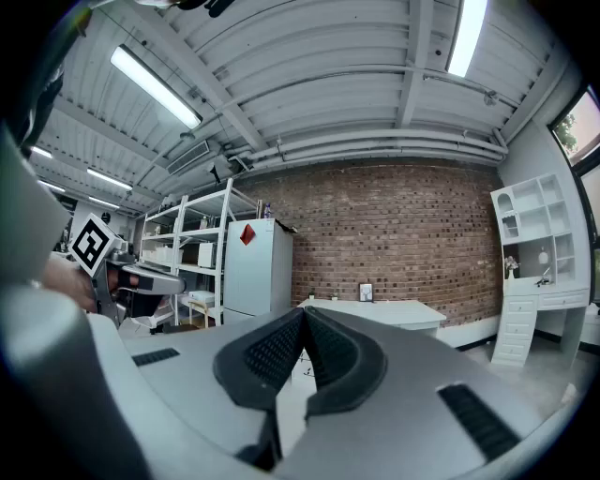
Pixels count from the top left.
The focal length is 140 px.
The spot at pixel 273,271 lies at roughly 1160 millimeters from the camera.
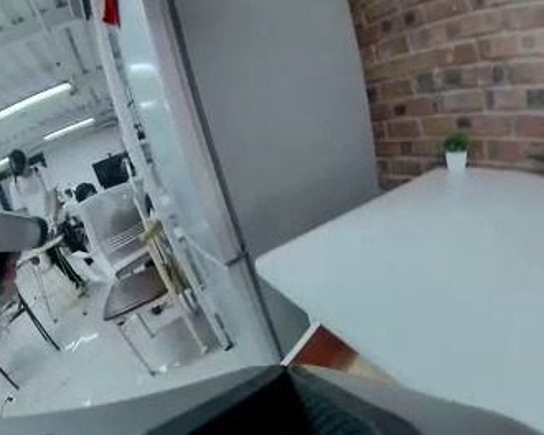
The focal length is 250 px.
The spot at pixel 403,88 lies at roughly 624 millimeters from the camera.
